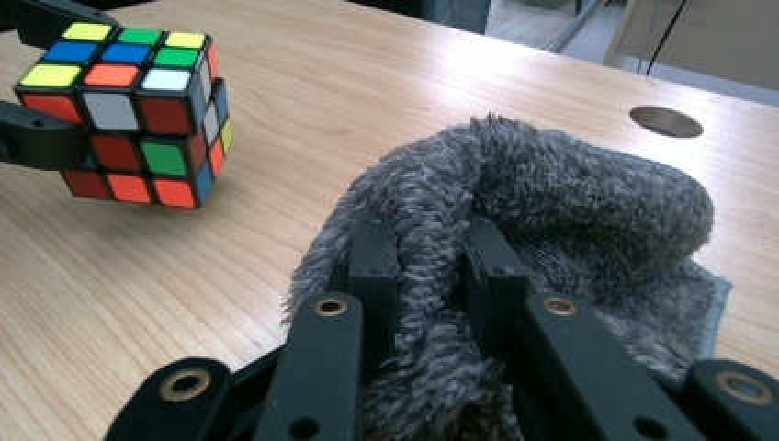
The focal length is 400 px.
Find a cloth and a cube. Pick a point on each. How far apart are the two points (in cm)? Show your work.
Cloth: at (568, 201), depth ≈ 11.8 cm
Cube: at (129, 111), depth ≈ 14.4 cm
Gap across the image ≈ 15.2 cm
Depth gap = 14.4 − 11.8 = 2.6 cm
Distance = √(gap across the image² + depth gap²) = √(15.2² + 2.6²) = 15.4 cm
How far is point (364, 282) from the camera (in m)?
0.073
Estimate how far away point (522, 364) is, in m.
0.072
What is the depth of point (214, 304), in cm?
16.7
